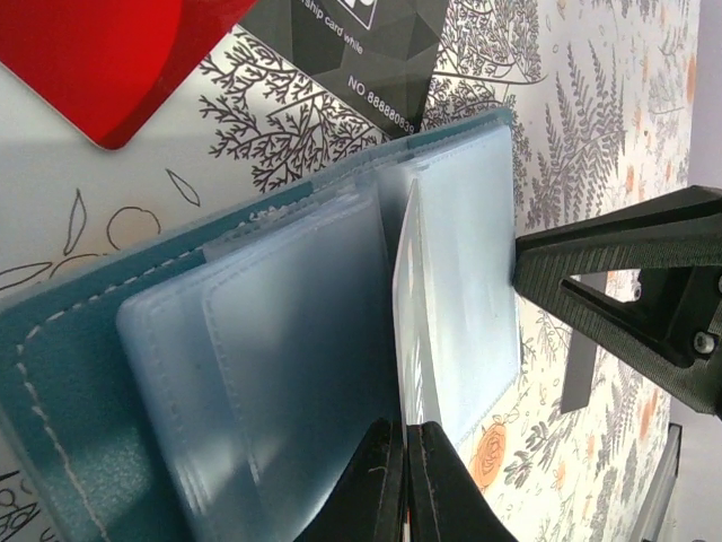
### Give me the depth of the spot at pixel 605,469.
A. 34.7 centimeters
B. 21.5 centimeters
A

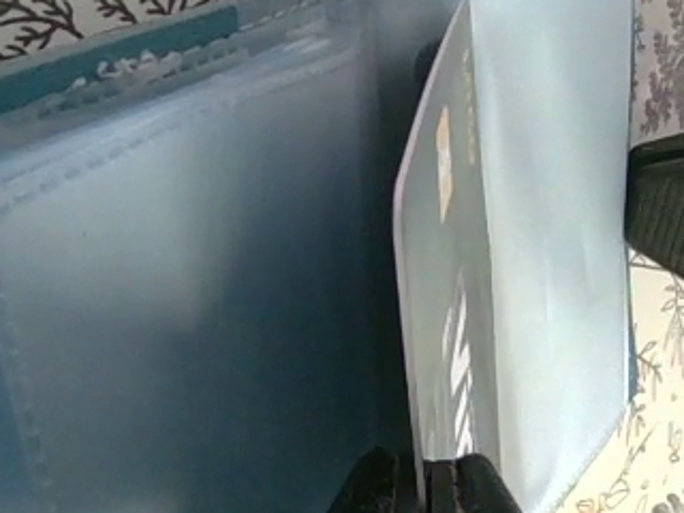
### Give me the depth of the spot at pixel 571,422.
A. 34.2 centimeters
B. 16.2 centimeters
B

